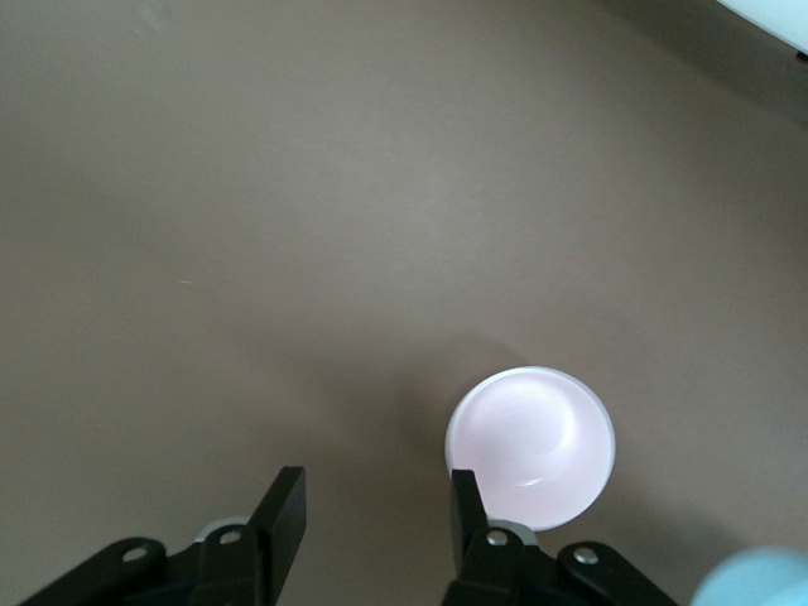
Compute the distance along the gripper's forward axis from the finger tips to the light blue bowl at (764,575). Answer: Approximately 21.9 cm.
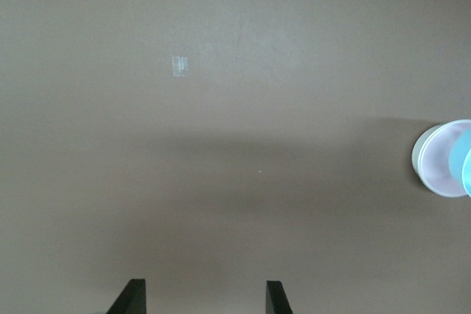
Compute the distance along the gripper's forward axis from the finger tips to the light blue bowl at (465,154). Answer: Approximately 26.7 cm.
